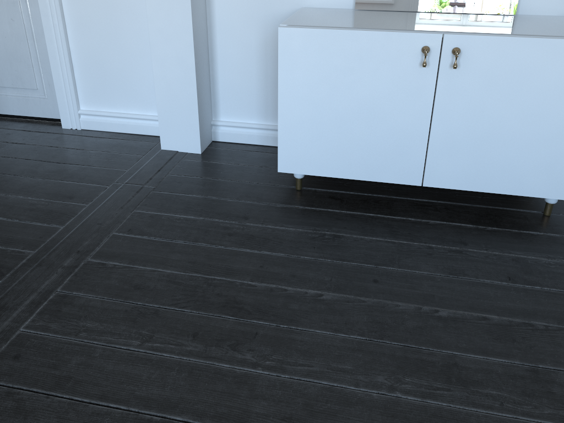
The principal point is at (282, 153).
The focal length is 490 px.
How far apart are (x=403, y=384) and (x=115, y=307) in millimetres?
870

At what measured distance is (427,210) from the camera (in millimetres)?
2034

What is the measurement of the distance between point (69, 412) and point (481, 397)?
1006 millimetres

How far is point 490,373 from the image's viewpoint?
1.27m

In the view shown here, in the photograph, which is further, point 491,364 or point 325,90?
point 325,90

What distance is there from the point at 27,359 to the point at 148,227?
672mm

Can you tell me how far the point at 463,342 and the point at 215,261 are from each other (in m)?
0.83

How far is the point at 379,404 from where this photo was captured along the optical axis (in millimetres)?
1185

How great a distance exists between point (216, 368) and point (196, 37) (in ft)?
5.13

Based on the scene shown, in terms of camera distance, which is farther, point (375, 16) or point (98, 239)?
point (375, 16)

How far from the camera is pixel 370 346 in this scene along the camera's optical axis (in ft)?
4.44

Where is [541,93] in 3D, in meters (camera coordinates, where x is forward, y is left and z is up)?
(1.73, -0.93, 0.22)

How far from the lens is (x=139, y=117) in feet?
8.97

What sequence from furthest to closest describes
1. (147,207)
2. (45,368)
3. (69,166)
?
1. (69,166)
2. (147,207)
3. (45,368)

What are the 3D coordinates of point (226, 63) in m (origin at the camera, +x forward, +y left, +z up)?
(2.53, 0.29, 0.47)

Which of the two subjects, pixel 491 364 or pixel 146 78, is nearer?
pixel 491 364

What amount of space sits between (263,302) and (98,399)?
0.53 m

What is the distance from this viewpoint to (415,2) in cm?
217

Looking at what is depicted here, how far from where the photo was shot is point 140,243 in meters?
1.80

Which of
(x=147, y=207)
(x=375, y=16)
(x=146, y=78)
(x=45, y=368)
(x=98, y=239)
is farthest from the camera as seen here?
(x=375, y=16)

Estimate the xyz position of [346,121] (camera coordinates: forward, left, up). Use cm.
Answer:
(193, -25, 13)

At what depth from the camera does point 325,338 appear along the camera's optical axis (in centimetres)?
138

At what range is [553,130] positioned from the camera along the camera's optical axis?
178 cm
